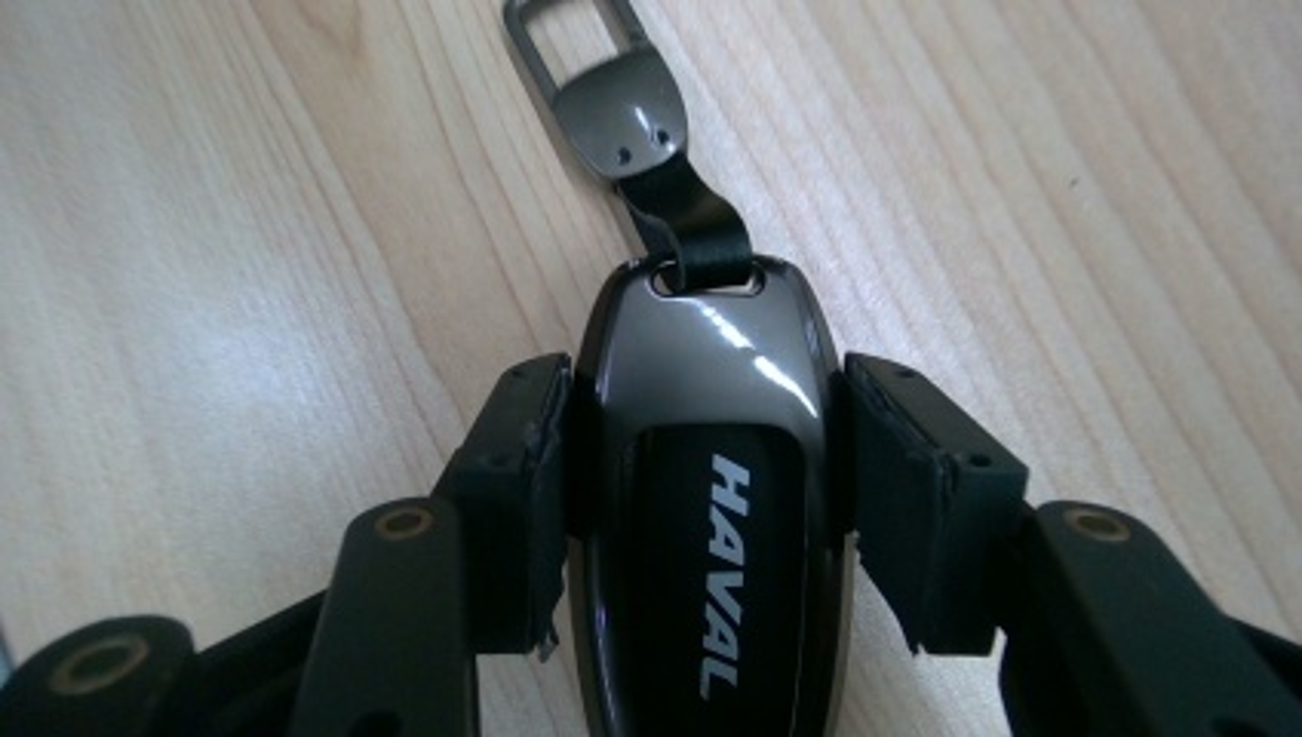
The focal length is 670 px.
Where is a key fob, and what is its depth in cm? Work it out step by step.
Location: (707, 514)
Endpoints: (572, 495), (845, 495)
Apparent size = 845 - 572 = 273 px
Real size ~ 3.5 cm
Distance from the camera = focal length * real size / apparent size = 670 * 3.5 / 273 = 8.6 cm
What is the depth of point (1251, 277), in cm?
11.4
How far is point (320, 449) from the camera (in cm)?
11.8
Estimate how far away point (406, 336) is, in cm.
11.9
